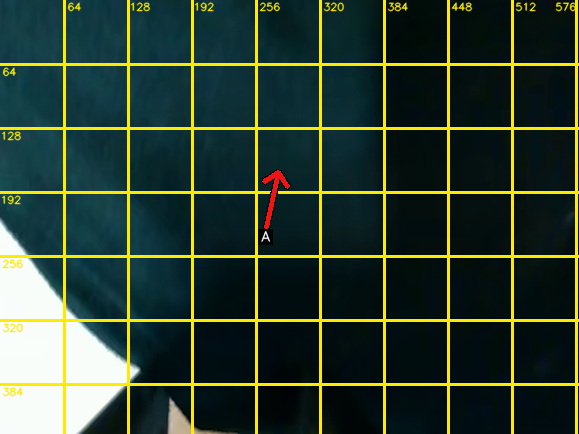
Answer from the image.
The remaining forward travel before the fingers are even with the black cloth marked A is two centimetres.
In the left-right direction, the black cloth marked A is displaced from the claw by one centimetre to the right.
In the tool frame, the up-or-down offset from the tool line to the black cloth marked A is five centimetres up.
